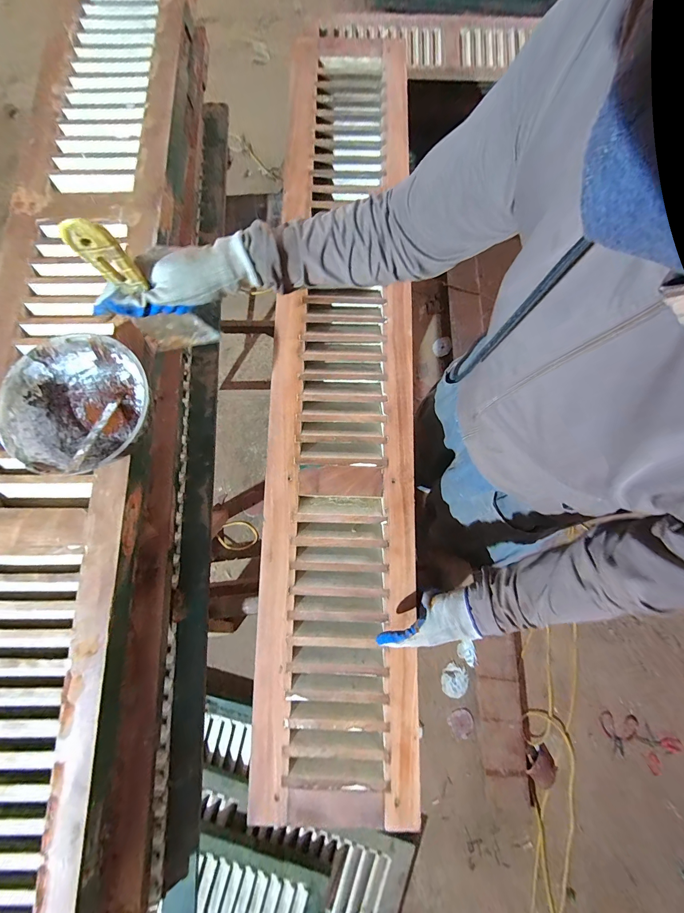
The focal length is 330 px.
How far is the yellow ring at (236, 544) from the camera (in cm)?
133.7
